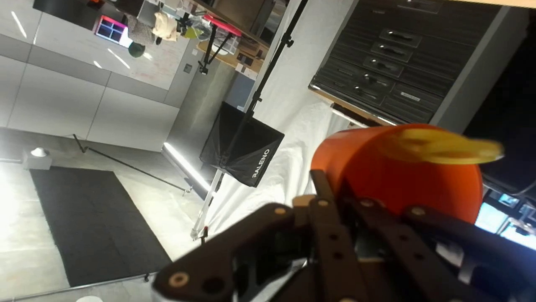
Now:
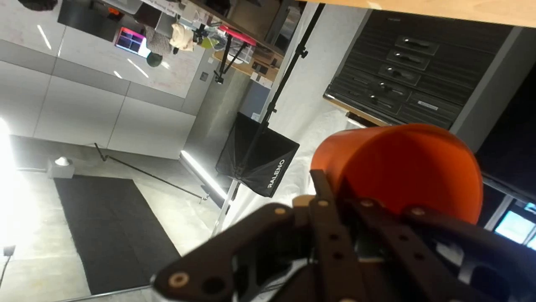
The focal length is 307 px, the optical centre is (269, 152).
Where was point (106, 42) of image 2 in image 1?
[85, 30]
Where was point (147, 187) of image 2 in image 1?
[128, 179]
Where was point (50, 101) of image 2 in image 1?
[25, 90]
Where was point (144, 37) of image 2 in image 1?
[125, 27]
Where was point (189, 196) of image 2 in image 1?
[171, 189]
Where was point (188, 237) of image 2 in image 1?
[171, 229]
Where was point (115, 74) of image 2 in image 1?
[95, 63]
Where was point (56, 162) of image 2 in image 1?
[32, 153]
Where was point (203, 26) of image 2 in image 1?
[187, 15]
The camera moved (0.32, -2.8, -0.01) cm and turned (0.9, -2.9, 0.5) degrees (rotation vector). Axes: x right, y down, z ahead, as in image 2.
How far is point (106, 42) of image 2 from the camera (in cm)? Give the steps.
Same point in image 1: (85, 30)
Lens distortion: small
Without the rotation = (85, 30) rotated by (-0.9, 2.9, -0.5) degrees = (106, 40)
Disparity in y = 40 - 42 = -2 px, too small to triangulate
Estimated depth: about 381.7 cm
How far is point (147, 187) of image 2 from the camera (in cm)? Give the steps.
Same point in image 1: (128, 179)
Lens distortion: small
Without the rotation = (128, 179) rotated by (-0.9, 2.9, -0.5) degrees = (146, 184)
Disparity in y = 184 - 187 = -3 px, too small to triangulate
Estimated depth: about 394.6 cm
